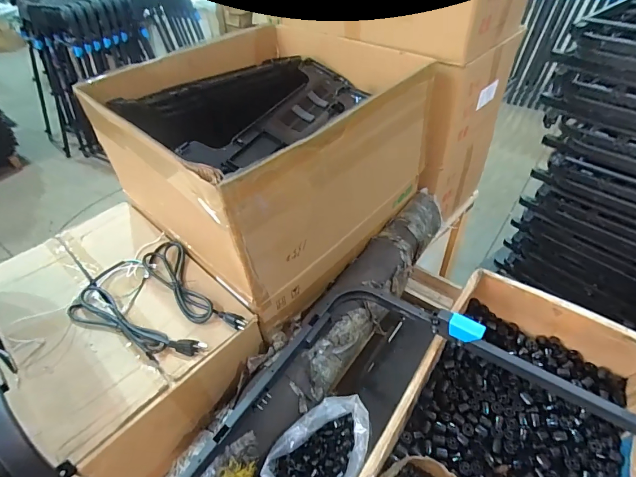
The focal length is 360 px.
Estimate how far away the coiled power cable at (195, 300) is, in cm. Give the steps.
Endpoints: (162, 242), (238, 330)
True span ~ 22.7 cm
Span in the image = sqrt((238 - 162)**2 + (330 - 242)**2) = 116 px
Distance from the camera = focal length * true span / span in the image = 360 * 22.7 / 116 = 70.4 cm
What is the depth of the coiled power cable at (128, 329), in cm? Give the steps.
Endpoints: (75, 299), (194, 355)
True span ~ 24.0 cm
Span in the image = sqrt((194 - 75)**2 + (355 - 299)**2) = 132 px
Distance from the camera = focal length * true span / span in the image = 360 * 24.0 / 132 = 65.5 cm
